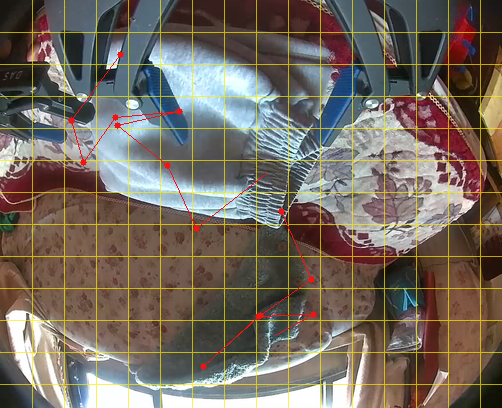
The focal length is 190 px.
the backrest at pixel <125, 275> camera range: 40.9 cm
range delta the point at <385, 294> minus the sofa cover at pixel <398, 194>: 34.5 cm
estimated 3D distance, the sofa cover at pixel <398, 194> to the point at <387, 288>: 64.8 cm
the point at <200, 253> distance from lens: 46.5 cm
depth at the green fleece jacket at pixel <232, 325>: 42.6 cm
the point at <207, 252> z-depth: 46.9 cm
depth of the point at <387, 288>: 66.1 cm
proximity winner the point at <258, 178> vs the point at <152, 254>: The point at <258, 178>
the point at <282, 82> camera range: 13.8 cm
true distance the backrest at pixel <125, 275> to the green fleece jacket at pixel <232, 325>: 32.0 cm
